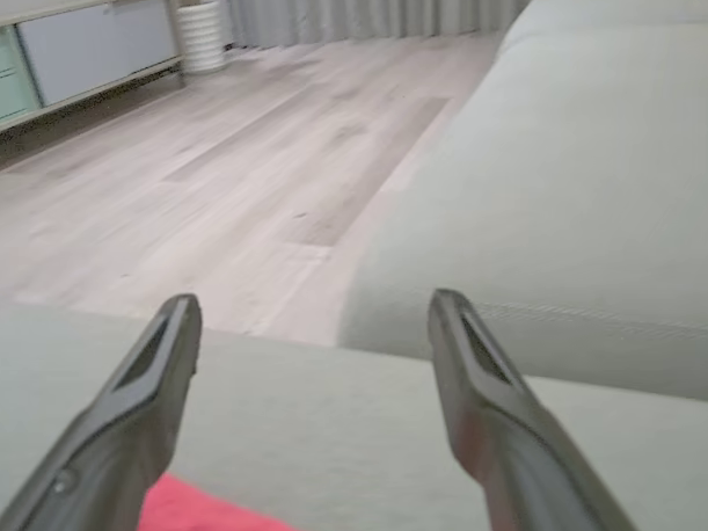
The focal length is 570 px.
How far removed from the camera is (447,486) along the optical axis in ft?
0.866

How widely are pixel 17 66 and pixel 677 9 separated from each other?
2119 millimetres

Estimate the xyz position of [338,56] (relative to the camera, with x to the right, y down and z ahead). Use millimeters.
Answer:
(-89, -1190, 3239)

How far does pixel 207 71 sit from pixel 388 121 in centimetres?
165.4

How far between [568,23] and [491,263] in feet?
3.708

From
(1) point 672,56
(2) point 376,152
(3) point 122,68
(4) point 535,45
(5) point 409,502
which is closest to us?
(5) point 409,502

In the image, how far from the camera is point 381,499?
25.9 centimetres

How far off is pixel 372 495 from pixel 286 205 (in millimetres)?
1275

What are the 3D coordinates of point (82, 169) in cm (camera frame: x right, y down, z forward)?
(-95.9, -33.9, 194.1)

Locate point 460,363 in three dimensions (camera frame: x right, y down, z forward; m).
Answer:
(0.017, 0.016, 0.092)

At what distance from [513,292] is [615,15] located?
119.2 cm

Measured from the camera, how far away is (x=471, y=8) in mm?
3302

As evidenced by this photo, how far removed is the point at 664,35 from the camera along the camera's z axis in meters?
1.106

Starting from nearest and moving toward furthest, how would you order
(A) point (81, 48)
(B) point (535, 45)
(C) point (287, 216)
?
1. (B) point (535, 45)
2. (C) point (287, 216)
3. (A) point (81, 48)

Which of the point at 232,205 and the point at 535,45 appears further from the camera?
the point at 232,205

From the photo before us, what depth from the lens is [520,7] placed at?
3224mm

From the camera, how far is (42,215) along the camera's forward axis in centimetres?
161.0

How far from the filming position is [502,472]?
2.98 inches

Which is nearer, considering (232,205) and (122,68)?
(232,205)

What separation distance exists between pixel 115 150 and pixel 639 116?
6.205ft

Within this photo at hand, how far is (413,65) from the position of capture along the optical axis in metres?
2.793

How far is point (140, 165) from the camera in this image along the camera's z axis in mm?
1920

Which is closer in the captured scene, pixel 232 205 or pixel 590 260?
pixel 590 260
